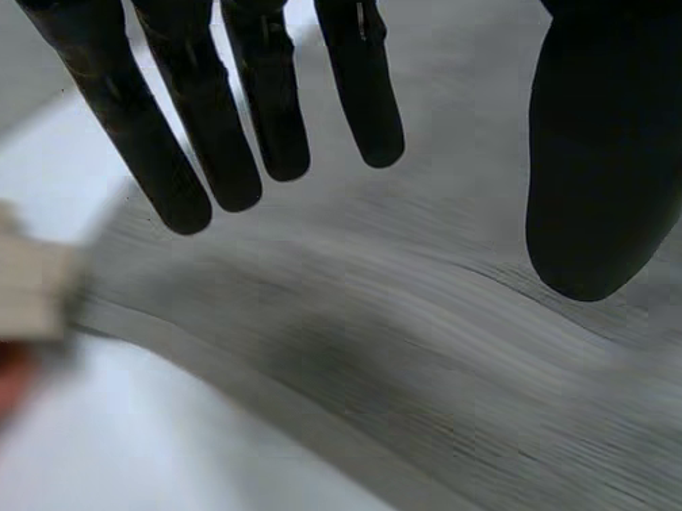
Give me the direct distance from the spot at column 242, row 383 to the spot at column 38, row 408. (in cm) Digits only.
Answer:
11.7
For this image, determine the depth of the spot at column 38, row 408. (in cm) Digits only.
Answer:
28.4
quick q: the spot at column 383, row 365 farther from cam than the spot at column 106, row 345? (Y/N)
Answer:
N
